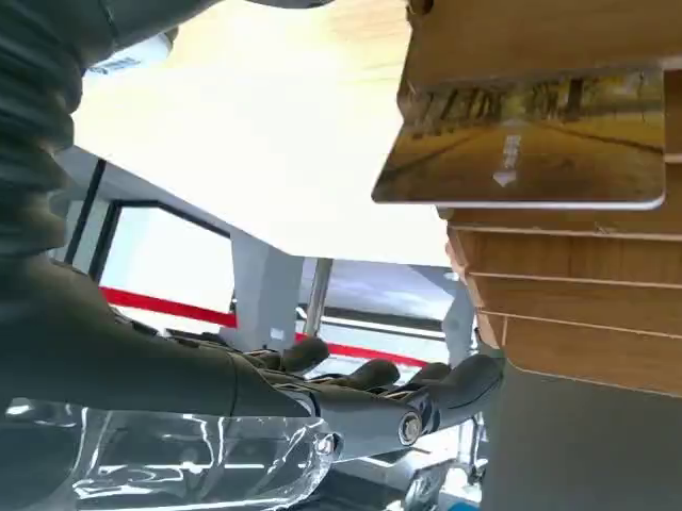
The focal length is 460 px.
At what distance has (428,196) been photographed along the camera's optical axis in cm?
8.8

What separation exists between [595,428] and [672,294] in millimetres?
156

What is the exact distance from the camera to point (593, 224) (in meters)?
0.12

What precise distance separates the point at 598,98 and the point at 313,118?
0.24 metres

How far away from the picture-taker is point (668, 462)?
0.24 meters

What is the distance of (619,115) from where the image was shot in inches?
3.23

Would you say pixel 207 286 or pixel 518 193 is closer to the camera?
pixel 518 193

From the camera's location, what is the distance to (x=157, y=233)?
10.726 feet

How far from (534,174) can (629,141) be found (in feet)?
0.06

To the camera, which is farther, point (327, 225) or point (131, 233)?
point (131, 233)

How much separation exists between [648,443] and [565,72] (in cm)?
25.2

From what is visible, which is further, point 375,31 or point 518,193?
point 375,31

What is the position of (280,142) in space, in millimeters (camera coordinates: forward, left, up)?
(351, 44, 85)

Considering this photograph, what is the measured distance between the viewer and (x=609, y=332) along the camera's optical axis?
17.3 cm

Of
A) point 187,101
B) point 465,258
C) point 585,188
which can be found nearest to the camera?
point 585,188

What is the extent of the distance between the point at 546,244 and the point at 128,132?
1.168 ft

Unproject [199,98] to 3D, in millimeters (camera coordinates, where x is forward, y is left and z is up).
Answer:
(311, 92, 103)

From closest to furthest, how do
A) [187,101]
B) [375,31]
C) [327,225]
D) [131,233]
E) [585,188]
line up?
[585,188]
[375,31]
[187,101]
[327,225]
[131,233]

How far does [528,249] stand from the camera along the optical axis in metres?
0.15

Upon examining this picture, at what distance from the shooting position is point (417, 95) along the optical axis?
4.41 inches

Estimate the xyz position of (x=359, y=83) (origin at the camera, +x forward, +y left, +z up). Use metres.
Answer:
(0.257, -0.011, 0.096)

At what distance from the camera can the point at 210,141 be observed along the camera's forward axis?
0.37 metres

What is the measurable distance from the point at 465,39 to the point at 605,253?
3.24 inches
